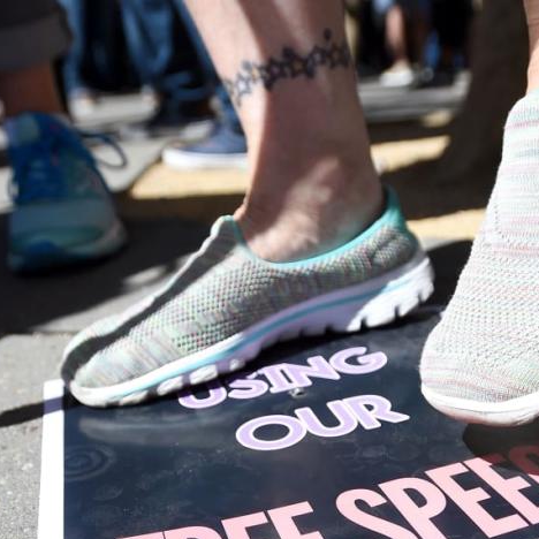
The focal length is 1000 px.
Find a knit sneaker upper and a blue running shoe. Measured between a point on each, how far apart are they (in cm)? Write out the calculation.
Knit sneaker upper: at (228, 297), depth: about 61.1 cm
Blue running shoe: at (57, 198), depth: about 87.0 cm
Offset in the image plane: about 21.5 cm
Depth offset = 87.0 - 61.1 = 25.9 cm
Distance = sqrt(offset in the image plane^2 + depth offset^2) = sqrt(21.5^2 + 25.9^2) = 33.7 cm
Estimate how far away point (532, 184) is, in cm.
53.0
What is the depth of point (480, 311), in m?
0.505
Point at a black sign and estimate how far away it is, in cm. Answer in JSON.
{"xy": [309, 487], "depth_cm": 49.6}
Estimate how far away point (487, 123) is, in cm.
110.2
